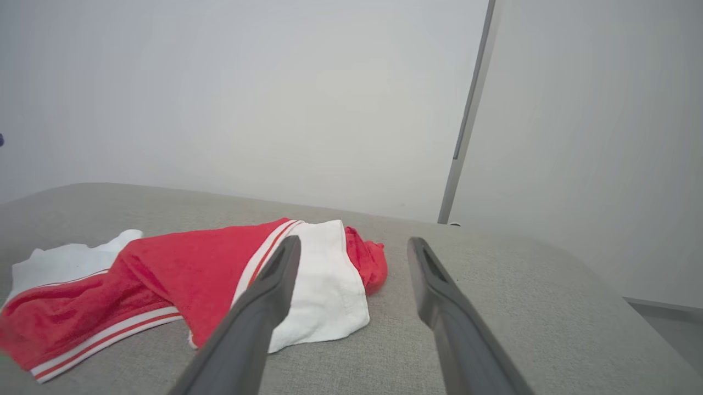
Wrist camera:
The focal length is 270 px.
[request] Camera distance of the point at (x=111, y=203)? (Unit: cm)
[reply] roughly 44.9 centimeters
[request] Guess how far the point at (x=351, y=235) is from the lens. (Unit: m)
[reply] roughly 0.335 meters
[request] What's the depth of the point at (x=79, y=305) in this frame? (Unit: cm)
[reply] roughly 21.6 centimeters
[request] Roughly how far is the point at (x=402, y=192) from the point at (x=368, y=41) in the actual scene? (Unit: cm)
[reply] roughly 38.6 centimeters
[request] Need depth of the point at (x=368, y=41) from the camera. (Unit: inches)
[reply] roughly 24.1 inches
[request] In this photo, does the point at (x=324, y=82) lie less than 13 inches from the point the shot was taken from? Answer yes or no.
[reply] no
